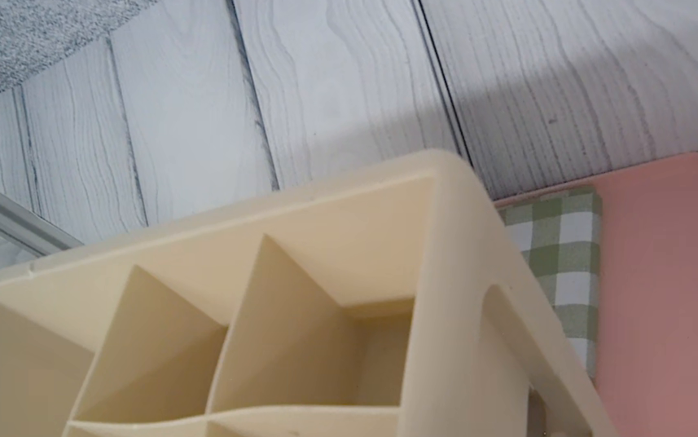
What's the distance between pixel (466, 124) and pixel (537, 318)?
(1) 0.163 m (2) 0.290 m
Answer:
(2)
Which one is closer to the lens, pixel (177, 99) or pixel (537, 318), in this image?
(1) pixel (177, 99) (2) pixel (537, 318)
Answer:
(2)
Report the depth value at pixel (466, 124).
(1) 0.189 m (2) 0.409 m (3) 0.087 m (4) 0.040 m
Answer:
(2)
From the camera's point of view, is pixel (111, 417) more than 0.07 m away?
(1) Yes (2) No
Answer:
(1)
Could you check which is nearer to the camera, pixel (510, 262) or pixel (245, 28)?
(1) pixel (510, 262) (2) pixel (245, 28)
Answer:
(1)
Pixel (622, 131) closer than 0.2 m to the lens?
(1) Yes (2) No
Answer:
(2)
distance from pixel (245, 28) to pixel (111, 417)?
(1) 0.125 m (2) 0.192 m (3) 0.295 m (4) 0.454 m
Answer:
(3)
What distance is there between pixel (622, 131) and pixel (177, 99)?
(1) 1.066 m (2) 0.600 m (3) 0.338 m
Answer:
(3)
